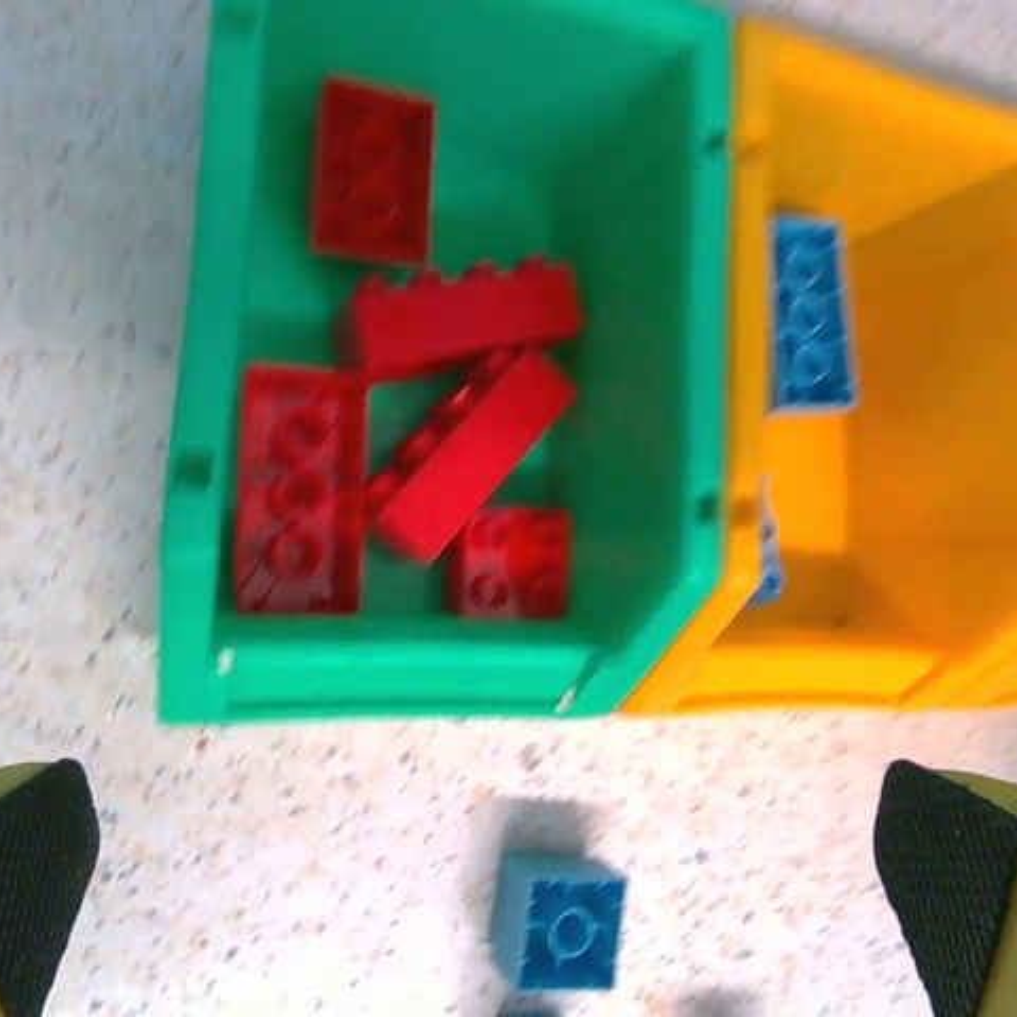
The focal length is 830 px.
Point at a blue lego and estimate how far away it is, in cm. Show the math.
Position in the image: (562, 901)
Edges: (494, 919), (619, 927)
Size in the image = √((619 − 494)² + (927 − 919)²) = 125 px
Real size ≈ 3.6 cm
Depth = focal length × real size / size in the image = 830 × 3.6 / 125 = 23.9 cm
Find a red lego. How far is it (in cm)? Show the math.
Position in the image: (373, 147)
Edges: (369, 260), (376, 86)
Size in the image = √((376 − 369)² + (260 − 86)²) = 174 px
Real size ≈ 4.7 cm
Depth = focal length × real size / size in the image = 830 × 4.7 / 174 = 22.4 cm
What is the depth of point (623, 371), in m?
0.216
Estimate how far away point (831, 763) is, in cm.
29.5
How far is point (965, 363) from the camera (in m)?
0.256
